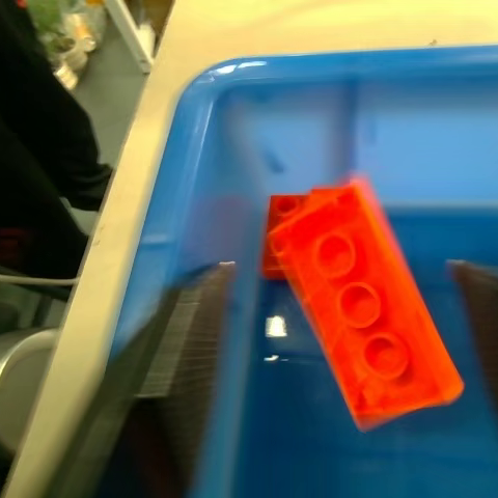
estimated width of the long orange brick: 1.2 inches.
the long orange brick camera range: 4.5 inches.
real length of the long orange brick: 2.7 inches.
